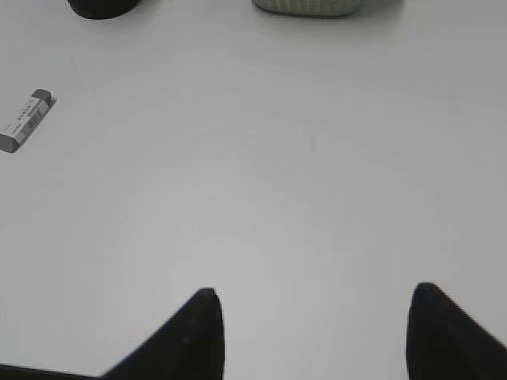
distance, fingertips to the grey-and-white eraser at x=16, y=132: 41 cm
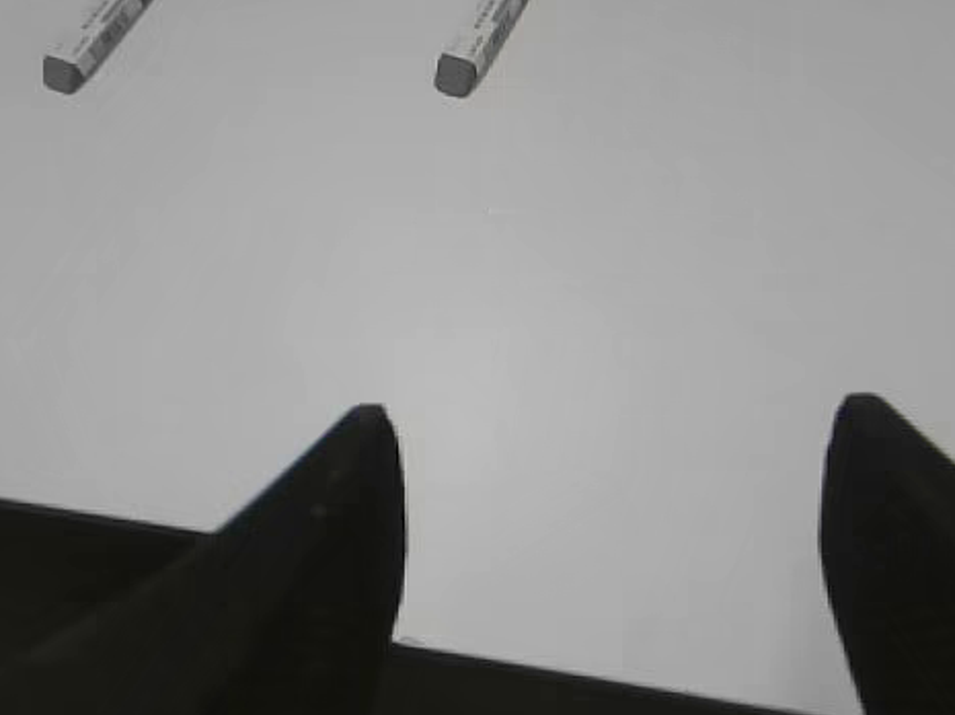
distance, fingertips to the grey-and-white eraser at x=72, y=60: 40 cm
